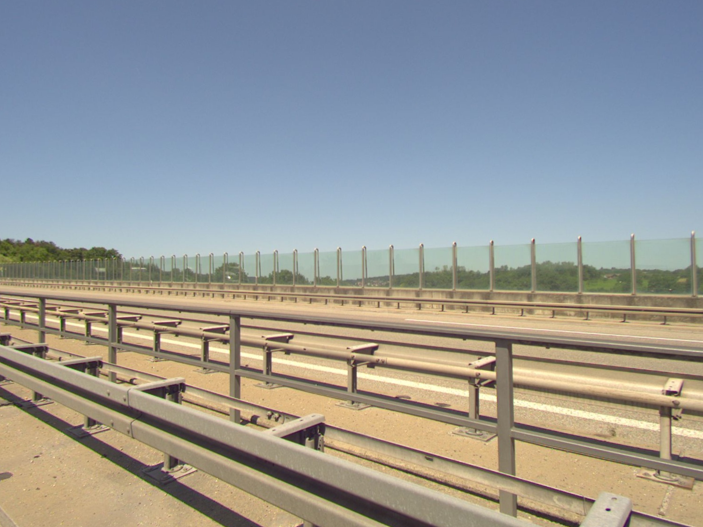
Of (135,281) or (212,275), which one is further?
(135,281)

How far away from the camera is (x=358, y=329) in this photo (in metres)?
15.3

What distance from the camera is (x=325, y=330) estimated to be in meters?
14.8

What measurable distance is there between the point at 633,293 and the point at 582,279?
1.96 m

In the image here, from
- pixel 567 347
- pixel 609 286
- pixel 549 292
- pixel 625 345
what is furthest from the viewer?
pixel 549 292

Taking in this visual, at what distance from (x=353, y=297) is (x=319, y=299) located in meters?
2.62

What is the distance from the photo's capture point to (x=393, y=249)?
2790cm

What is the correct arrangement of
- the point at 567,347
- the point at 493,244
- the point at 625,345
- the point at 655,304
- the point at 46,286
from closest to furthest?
the point at 567,347, the point at 625,345, the point at 655,304, the point at 493,244, the point at 46,286

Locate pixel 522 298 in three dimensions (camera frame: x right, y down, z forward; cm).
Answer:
(809, 161, 2289)

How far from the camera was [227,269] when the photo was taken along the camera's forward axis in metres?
37.5

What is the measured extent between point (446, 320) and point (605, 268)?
22.7ft

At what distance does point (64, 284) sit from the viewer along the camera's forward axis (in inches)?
2274

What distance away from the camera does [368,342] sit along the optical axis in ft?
37.9

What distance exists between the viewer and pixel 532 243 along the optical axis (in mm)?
22685

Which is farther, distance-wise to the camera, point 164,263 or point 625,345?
point 164,263

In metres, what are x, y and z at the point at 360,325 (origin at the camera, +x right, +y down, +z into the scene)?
(0.31, 2.20, 17.23)

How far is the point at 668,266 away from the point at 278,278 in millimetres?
22968

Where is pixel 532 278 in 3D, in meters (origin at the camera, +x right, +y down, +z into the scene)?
(8.44, 0.71, 22.56)

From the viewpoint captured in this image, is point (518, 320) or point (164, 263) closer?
point (518, 320)

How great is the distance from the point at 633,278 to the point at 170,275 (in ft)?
117

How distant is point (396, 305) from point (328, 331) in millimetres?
13052

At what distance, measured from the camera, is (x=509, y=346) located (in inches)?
450

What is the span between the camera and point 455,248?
25.2m
